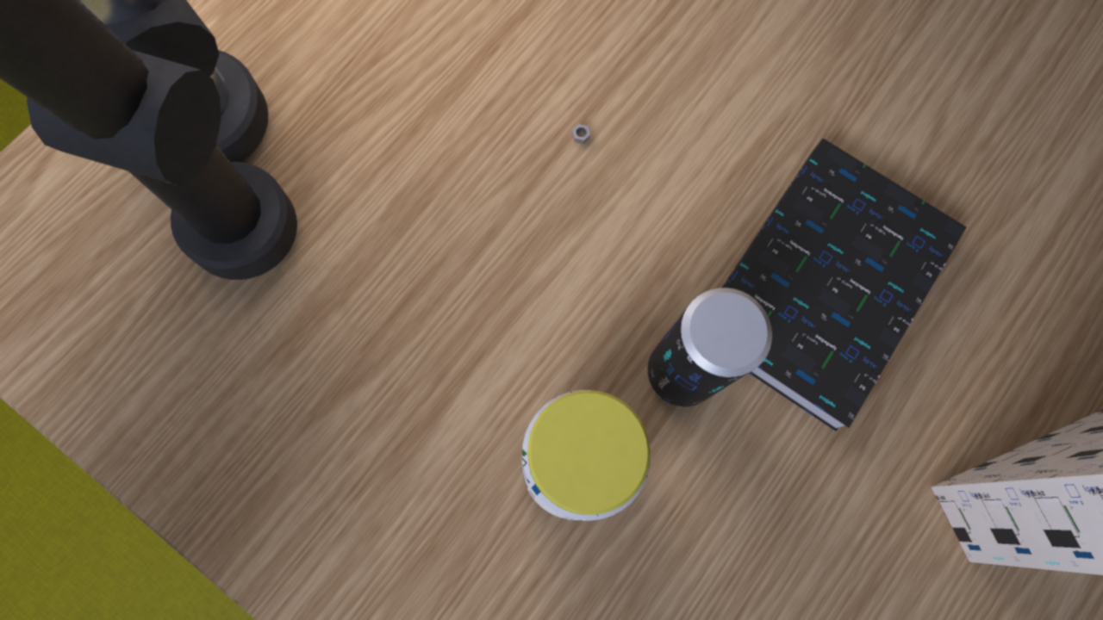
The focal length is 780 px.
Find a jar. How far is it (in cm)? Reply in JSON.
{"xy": [585, 455], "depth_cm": 44.4}
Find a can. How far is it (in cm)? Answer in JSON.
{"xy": [709, 347], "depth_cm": 44.6}
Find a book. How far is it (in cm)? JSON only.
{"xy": [840, 280], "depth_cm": 57.6}
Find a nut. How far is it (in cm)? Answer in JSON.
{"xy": [581, 129], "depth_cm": 62.3}
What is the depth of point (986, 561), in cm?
53.0
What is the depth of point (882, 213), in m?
0.59
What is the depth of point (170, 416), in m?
0.56
